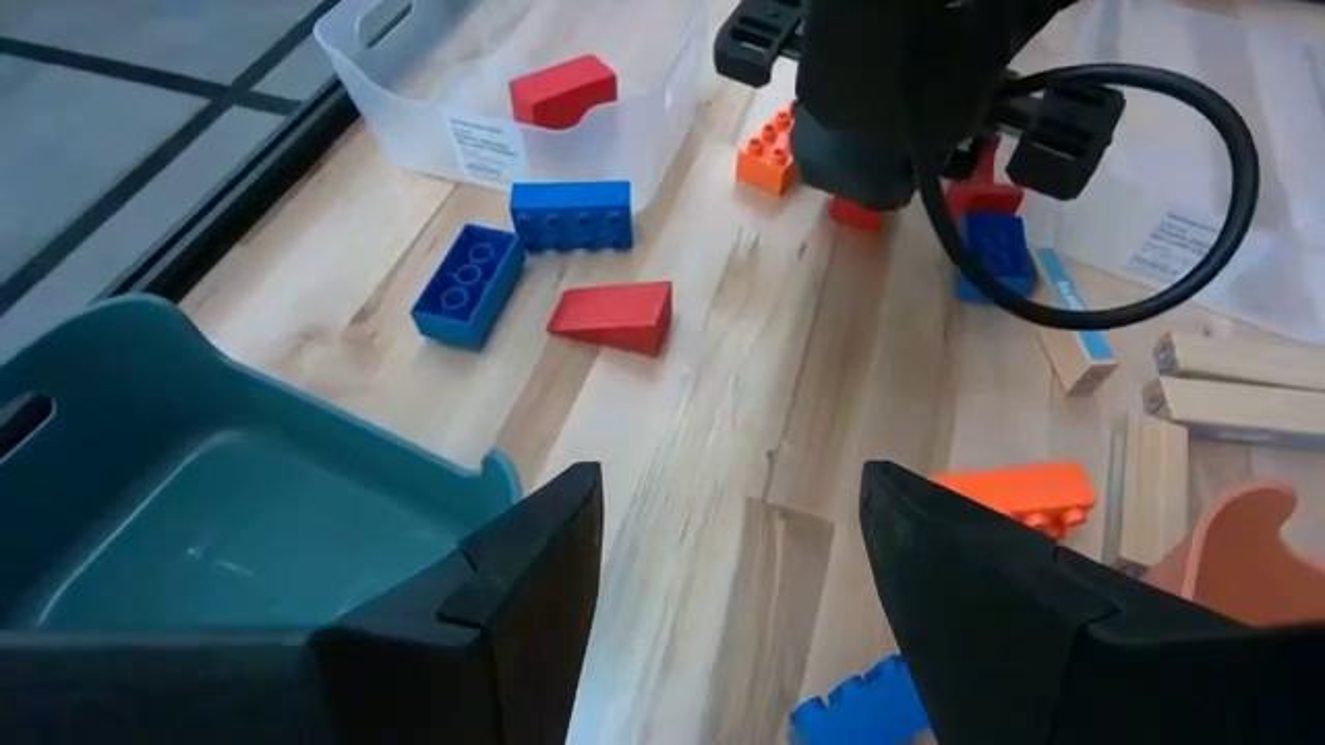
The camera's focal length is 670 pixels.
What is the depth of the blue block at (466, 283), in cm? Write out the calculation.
Physical size ≈ 3.8 cm
Edges: (438, 269), (504, 303)
Apparent size = √((504 − 438)² + (303 − 269)²) = 74 px
Distance = focal length × physical size ÷ apparent size = 670 × 3.8 ÷ 74 = 34.4 cm
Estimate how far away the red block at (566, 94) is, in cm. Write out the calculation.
Physical size ≈ 6.6 cm
Edges: (513, 112), (615, 78)
Apparent size = √((615 − 513)² + (112 − 78)²) = 108 px
Distance = focal length × physical size ÷ apparent size = 670 × 6.6 ÷ 108 = 40.9 cm
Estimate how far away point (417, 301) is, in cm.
32.7
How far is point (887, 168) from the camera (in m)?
0.255
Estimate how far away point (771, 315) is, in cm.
35.5
